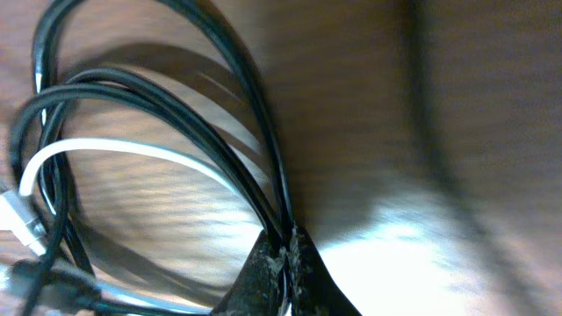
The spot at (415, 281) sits 3.6 inches from the camera.
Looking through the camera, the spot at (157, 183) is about 3.9 inches away.
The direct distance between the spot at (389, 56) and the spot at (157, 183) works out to 3.2 inches.
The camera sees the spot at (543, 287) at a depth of 3.2 inches.
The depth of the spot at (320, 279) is 2.5 inches.
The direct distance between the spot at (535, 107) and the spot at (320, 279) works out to 2.5 inches.
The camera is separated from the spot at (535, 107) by 2.6 inches.
